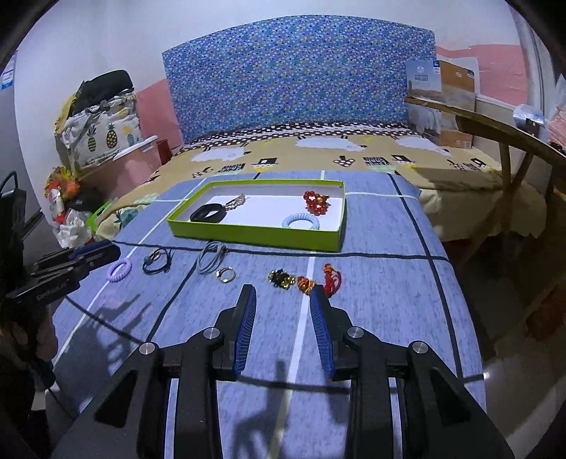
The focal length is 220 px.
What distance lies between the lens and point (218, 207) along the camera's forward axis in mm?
388

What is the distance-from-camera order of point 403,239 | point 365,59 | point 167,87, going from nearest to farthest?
point 403,239 → point 365,59 → point 167,87

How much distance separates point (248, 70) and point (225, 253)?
4.637 ft

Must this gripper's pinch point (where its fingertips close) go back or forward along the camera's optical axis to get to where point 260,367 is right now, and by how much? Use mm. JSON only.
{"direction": "forward", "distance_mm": 36}

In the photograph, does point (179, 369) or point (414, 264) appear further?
point (414, 264)

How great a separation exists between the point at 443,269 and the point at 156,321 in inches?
13.92

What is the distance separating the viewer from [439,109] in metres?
0.333

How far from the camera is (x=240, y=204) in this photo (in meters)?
0.402

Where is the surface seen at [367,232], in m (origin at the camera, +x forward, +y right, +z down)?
(0.294, 0.123, -0.007)

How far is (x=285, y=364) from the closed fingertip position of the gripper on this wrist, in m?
0.082

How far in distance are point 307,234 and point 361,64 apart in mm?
1436

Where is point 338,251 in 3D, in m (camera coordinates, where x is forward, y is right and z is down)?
(0.273, 0.074, 0.019)

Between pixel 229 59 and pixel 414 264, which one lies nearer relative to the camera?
pixel 414 264

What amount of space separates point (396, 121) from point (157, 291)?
163.5cm

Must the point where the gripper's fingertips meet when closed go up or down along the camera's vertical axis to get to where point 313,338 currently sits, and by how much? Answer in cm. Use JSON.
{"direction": "down", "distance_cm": 5.7}

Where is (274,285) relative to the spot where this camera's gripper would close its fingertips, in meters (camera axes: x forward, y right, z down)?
(0.114, -0.009, 0.018)

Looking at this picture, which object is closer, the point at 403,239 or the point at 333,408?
the point at 333,408

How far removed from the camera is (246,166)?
0.801 m

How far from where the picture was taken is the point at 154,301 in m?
0.234

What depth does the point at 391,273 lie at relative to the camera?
0.229 metres

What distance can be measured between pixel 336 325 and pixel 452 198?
0.663 m

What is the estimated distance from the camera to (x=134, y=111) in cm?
92.8

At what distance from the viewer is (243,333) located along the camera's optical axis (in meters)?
0.084

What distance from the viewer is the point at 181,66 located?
109.1 cm

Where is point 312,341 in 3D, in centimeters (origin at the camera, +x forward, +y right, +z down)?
(18.1, 2.8, 9.5)

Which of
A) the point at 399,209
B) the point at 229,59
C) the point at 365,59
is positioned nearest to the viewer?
the point at 399,209

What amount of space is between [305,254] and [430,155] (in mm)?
907
